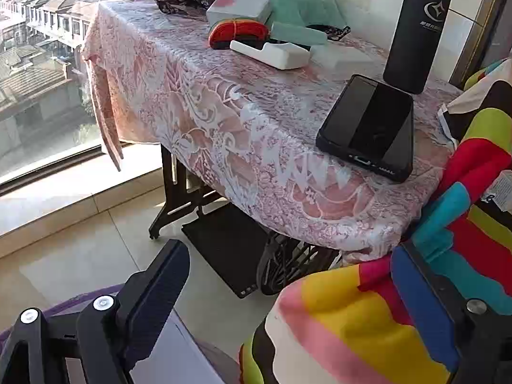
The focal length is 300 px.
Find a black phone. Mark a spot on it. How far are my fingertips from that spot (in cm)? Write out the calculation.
Where the fingertips would meet: at (289, 240), depth: about 13.1 cm
Black phone: at (367, 128), depth: about 24.0 cm
Ahead = object depth - fingertip depth = 24.0 - 13.1 = 10.9 cm
Right of the fingertips: about 6.5 cm
Down from the fingertips: about -6.4 cm
Distance = sqrt(ahead^2 + right^2 + down^2) = sqrt(10.9^2 + 6.5^2 + (-6.4)^2) = 14.2 cm
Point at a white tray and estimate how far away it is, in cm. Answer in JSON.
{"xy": [270, 53], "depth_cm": 30.7}
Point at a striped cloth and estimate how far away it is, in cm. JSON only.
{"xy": [388, 336], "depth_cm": 17.4}
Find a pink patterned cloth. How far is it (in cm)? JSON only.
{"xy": [208, 102], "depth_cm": 28.3}
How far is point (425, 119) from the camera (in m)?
0.312
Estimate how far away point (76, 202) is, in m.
0.805
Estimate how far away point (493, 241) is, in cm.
27.3
